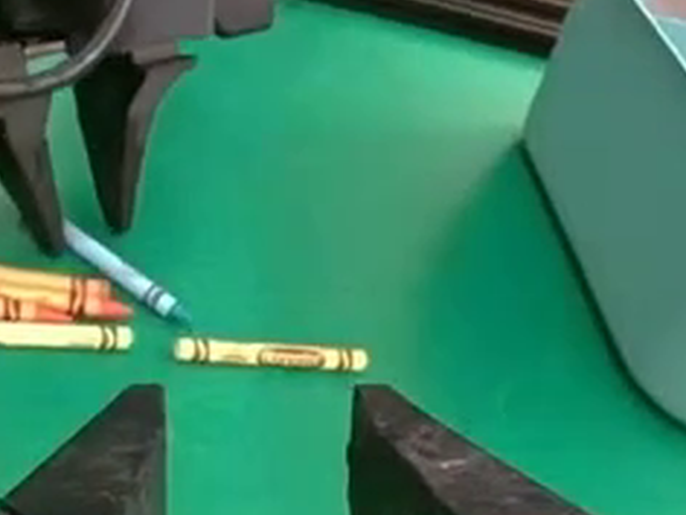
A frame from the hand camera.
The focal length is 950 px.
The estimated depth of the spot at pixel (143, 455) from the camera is 0.084m.
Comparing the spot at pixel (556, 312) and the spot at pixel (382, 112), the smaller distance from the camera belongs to the spot at pixel (556, 312).
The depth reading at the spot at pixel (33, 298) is 0.345m.
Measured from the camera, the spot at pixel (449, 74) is 0.622m away.
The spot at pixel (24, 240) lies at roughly 0.372m from the camera.
